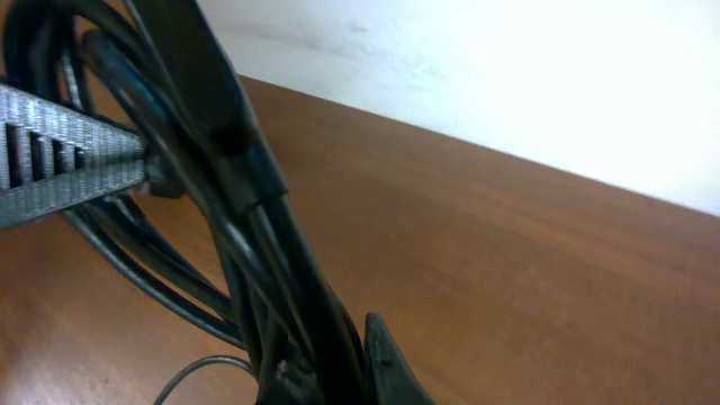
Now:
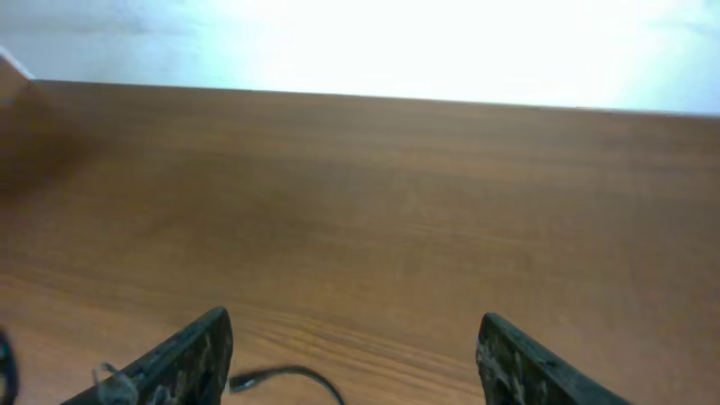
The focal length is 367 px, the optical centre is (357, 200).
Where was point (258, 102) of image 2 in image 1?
[394, 132]
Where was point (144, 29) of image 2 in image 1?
[316, 47]
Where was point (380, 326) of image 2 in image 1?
[469, 391]
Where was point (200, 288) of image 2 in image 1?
hidden
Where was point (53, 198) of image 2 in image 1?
hidden
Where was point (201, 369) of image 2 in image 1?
on the gripper
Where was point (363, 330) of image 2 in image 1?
[451, 388]
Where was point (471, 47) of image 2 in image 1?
[639, 133]
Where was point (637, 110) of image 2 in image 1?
out of view
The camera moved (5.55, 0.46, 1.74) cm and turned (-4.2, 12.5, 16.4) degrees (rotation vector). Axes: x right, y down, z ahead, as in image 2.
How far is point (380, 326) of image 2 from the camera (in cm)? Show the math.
Same point in image 1: (469, 391)
Lens distortion: small
With the camera's turn undone = (469, 391) rotated by (4.2, -12.5, -16.4) degrees = (426, 324)
Parallax in x = 426 - 380 = 46 px
Pixels from centre = 426 - 357 = 69 px
Depth = (focal length * move right - pixels from centre * move ahead) / parallax = (367 * 5.55 - 69 * 1.74) / 46 = (2036.85 - 120.06) / 46 = 1916.79 / 46 = 41.7 cm
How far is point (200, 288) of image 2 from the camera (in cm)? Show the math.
Same point in image 1: hidden, so can't triangulate
Depth by eye ≈ 46.9 cm
